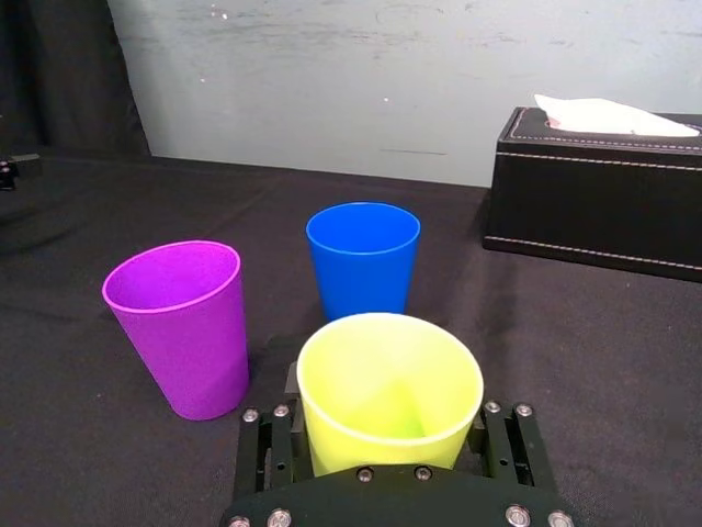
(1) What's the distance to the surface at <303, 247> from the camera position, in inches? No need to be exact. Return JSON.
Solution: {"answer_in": 16}
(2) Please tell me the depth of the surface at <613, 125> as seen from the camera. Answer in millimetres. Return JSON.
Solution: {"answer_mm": 331}
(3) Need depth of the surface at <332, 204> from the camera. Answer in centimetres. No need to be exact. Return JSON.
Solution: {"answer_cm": 47}
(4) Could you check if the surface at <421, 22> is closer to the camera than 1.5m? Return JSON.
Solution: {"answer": true}
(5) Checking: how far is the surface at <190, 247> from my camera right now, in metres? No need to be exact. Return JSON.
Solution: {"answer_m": 0.23}
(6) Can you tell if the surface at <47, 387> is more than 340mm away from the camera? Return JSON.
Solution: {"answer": false}
